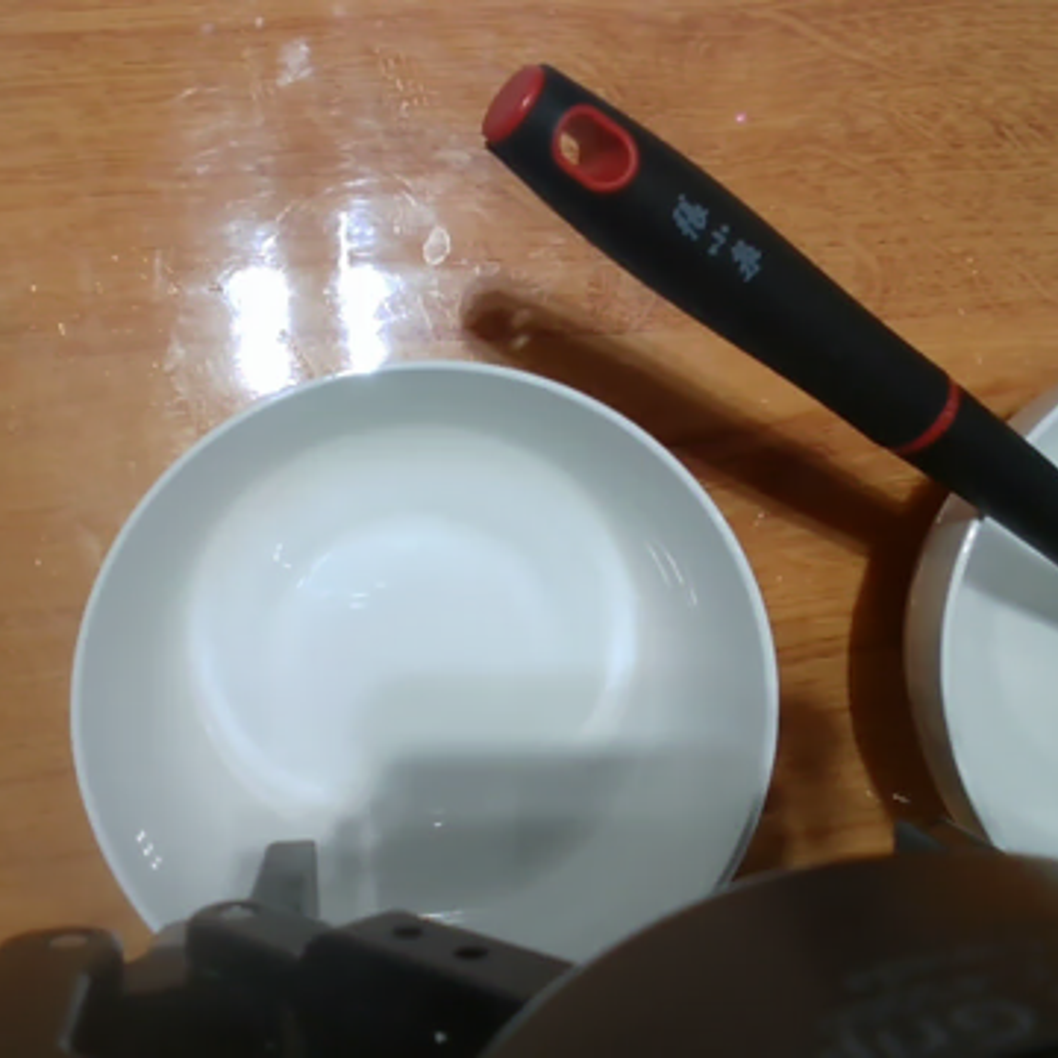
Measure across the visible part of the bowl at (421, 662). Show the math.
Actual span: about 18.2 cm
Edge pixels: (83, 628), (774, 678)
Span in the image = sqrt((774 - 83)^2 + (678 - 628)^2) = 693 px
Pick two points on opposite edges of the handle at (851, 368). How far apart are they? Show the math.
Actual span: about 2.1 cm
Edge pixels: (825, 404), (883, 326)
Span in the image = sqrt((883 - 825)^2 + (404 - 326)^2) = 97 px
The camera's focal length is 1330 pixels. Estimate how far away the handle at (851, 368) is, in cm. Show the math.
Distance from the camera = focal length * actual span / span in the image = 1330 * 2.1 / 97 = 28.8 cm
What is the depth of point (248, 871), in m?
0.397
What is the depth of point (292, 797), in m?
0.418
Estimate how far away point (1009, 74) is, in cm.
42.3
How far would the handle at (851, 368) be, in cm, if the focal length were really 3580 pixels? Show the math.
Distance from the camera = focal length * actual span / span in the image = 3580 * 2.1 / 97 = 77.5 cm
